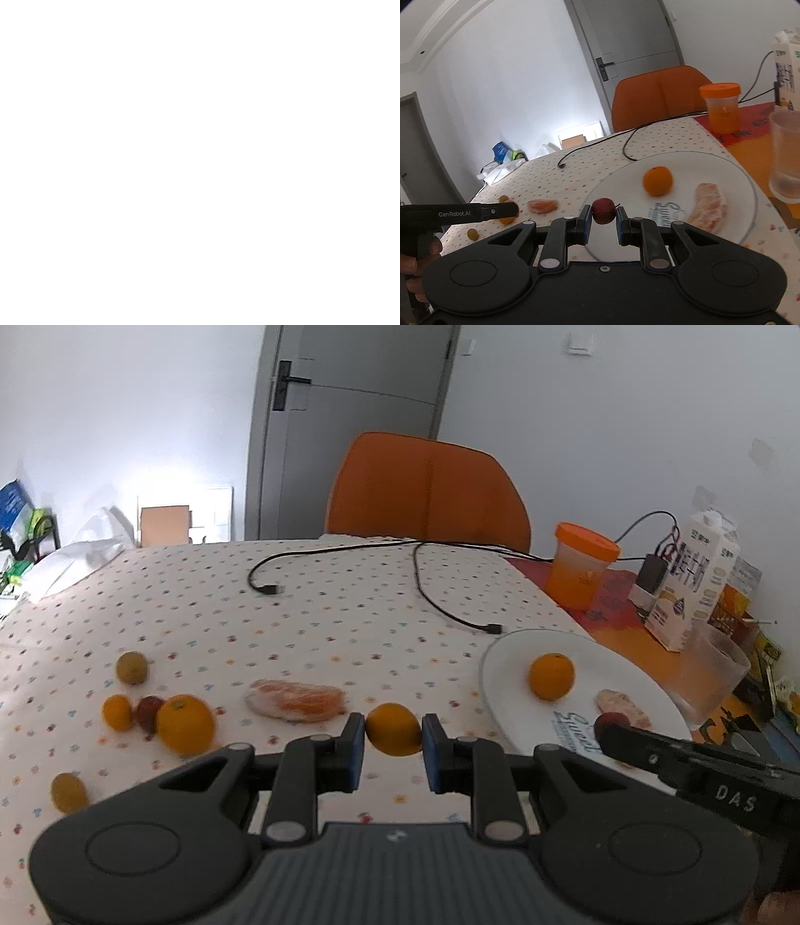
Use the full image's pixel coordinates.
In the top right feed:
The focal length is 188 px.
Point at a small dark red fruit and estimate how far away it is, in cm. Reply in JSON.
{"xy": [604, 210], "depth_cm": 12.5}
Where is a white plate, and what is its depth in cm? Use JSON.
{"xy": [732, 175], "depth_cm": 19.4}
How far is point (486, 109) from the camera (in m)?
1.78
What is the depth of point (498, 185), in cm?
54.3
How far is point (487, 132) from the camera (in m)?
1.92
